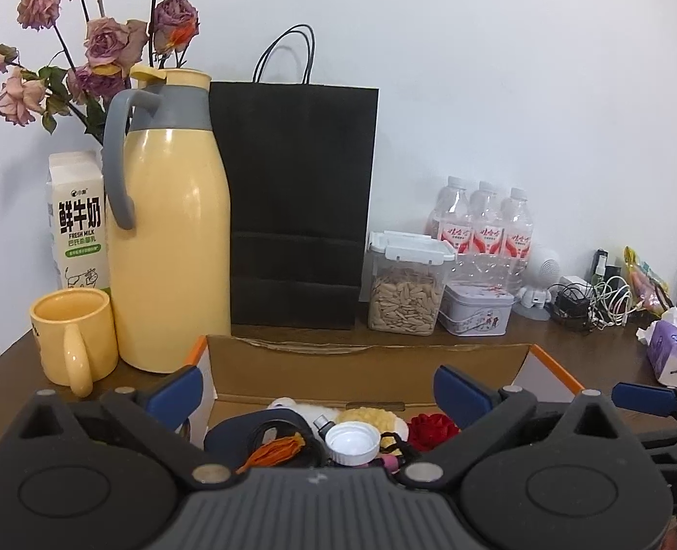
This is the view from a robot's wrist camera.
Operator: Checking: how far is the surface at x=464, y=472 from my camera right now?
Robot: ~6.1cm
Operator: Need depth of the surface at x=222, y=85 from the camera.
Robot: ~41.2cm
Operator: Check whether the distance from the camera to the surface at x=202, y=526 is below 3cm. Return a boolean.
Robot: false
